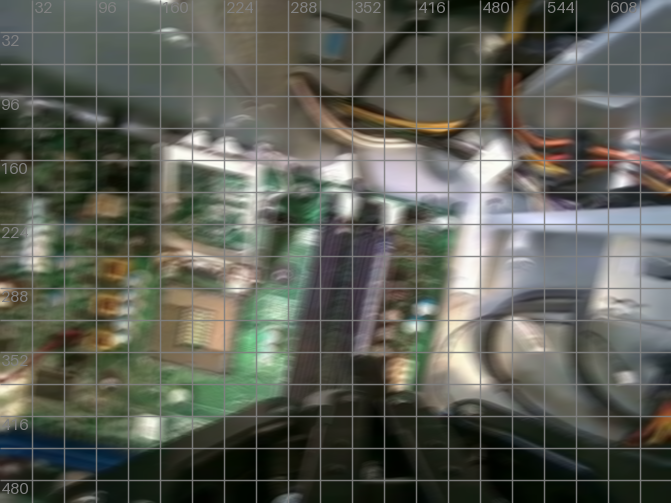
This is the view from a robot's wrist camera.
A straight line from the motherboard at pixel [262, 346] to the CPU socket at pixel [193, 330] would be 4 centimetres long.
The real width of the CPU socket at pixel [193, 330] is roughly 4 centimetres.
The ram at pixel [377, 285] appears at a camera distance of 20 centimetres.
